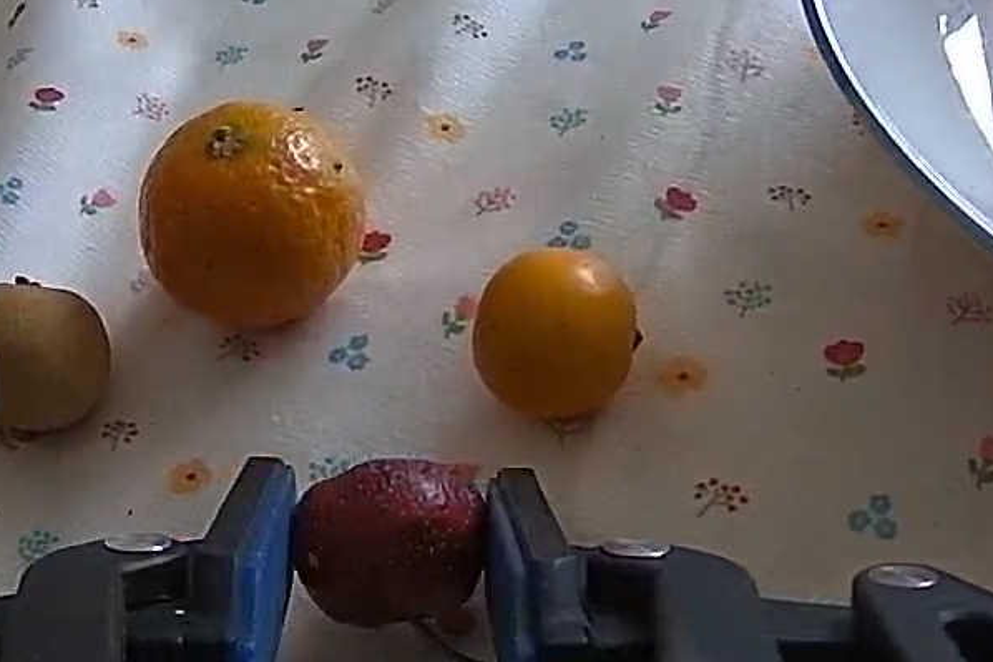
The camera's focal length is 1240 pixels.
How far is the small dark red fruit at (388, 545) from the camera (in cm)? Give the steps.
Real size ≈ 1.8 cm
Edge pixels: (388, 460), (388, 624)
Size in pixels = 624 - 460 = 164 px
Distance from the camera = focal length · real size / size in pixels = 1240 · 1.8 / 164 = 13.6 cm
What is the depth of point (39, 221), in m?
0.24
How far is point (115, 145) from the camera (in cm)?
25.6
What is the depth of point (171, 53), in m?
0.28
